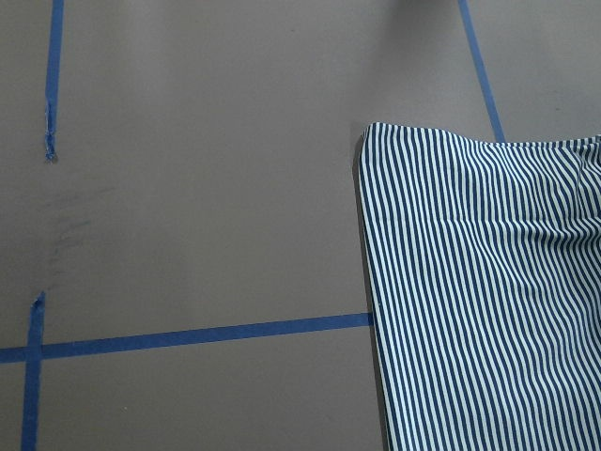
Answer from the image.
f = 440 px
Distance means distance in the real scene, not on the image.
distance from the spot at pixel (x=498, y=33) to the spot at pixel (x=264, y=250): 34.3 cm
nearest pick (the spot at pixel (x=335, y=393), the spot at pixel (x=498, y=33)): the spot at pixel (x=335, y=393)
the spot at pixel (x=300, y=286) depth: 34.4 cm
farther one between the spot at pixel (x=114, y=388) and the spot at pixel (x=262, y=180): the spot at pixel (x=262, y=180)
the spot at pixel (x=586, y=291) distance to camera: 37.3 cm
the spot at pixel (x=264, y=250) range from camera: 34.9 cm
